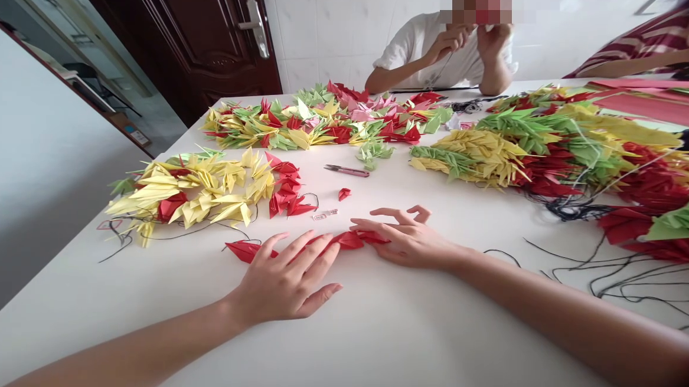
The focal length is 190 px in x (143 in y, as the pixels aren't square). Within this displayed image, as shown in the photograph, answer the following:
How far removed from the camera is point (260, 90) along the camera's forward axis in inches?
54.17

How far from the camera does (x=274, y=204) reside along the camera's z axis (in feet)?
1.036

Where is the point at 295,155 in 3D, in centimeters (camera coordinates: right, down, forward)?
(-12.7, -13.0, 47.0)

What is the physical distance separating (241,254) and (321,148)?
377mm

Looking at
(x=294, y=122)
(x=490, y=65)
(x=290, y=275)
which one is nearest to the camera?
(x=290, y=275)

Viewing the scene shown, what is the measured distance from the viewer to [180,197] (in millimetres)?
328

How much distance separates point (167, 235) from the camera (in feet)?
0.915

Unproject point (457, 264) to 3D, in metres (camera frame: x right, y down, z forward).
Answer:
(0.138, 0.118, 0.255)

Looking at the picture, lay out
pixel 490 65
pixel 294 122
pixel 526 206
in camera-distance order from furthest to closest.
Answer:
pixel 490 65 → pixel 294 122 → pixel 526 206

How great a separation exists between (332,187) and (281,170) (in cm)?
11.8

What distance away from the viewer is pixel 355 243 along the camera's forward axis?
276 millimetres

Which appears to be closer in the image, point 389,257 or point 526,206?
point 389,257

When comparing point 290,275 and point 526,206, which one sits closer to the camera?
point 290,275

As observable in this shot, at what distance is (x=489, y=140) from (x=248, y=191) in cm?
45.8

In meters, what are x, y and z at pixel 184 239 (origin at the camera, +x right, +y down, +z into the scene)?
(-0.271, 0.104, 0.278)

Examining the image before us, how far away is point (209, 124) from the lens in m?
0.523

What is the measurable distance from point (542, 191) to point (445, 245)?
0.943 feet

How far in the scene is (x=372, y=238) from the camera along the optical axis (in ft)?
0.987

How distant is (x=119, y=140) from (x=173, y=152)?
2.213 ft

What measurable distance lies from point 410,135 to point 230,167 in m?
0.453

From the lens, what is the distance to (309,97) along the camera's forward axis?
72.9cm

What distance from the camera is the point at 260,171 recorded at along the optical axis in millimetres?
376

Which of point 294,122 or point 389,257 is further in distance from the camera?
point 294,122
